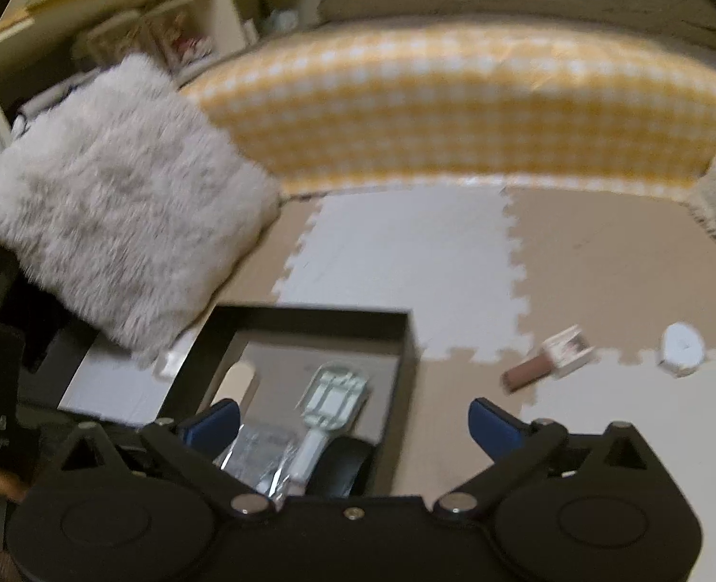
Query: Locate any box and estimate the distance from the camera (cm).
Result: x=402, y=359, 24.9cm
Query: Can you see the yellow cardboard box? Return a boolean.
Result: false
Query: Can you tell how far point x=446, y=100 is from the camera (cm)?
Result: 38.9
